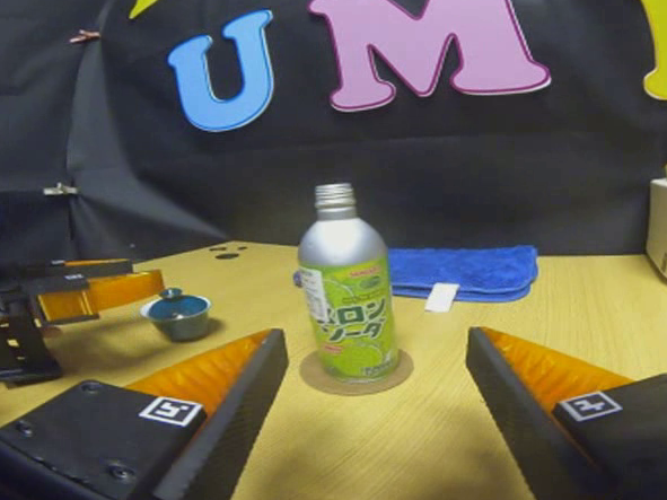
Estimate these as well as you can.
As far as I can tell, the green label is 220 millimetres from the camera.
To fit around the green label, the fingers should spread 58 millimetres.
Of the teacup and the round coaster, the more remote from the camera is the teacup.
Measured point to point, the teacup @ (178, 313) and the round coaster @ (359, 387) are 218 millimetres apart.
